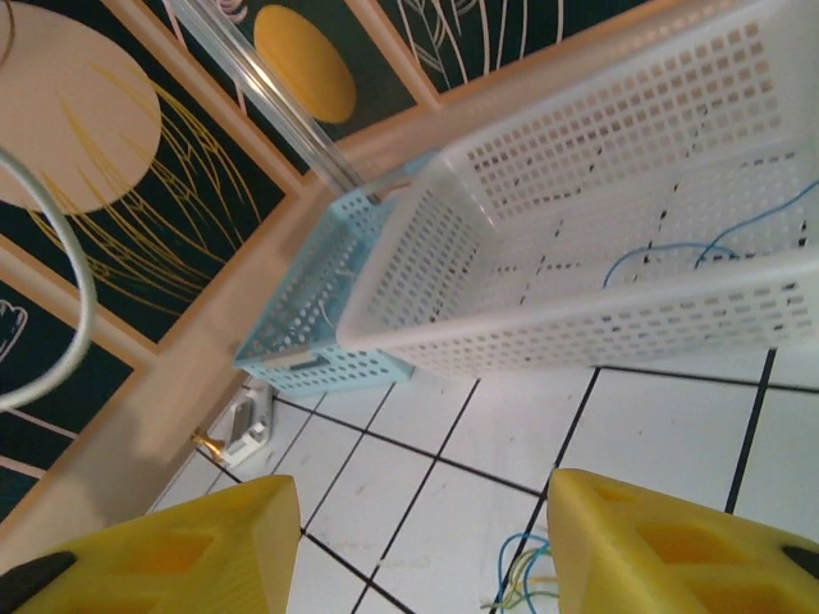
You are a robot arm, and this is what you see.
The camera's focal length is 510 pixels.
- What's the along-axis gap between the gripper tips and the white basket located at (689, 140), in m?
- Estimated 0.368 metres.
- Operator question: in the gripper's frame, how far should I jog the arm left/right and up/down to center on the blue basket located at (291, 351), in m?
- Go 0.116 metres to the left and 0.176 metres down.
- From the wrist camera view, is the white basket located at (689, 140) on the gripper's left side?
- no
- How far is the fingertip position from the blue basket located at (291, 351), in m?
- Looks like 0.405 metres.
